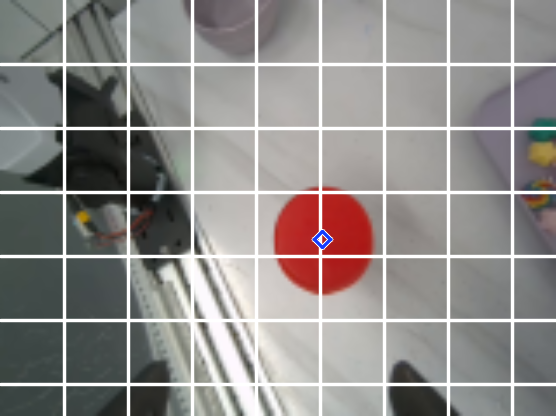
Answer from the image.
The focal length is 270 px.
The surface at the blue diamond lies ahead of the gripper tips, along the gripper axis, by 93 millimetres.
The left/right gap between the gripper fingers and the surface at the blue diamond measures 28 millimetres right.
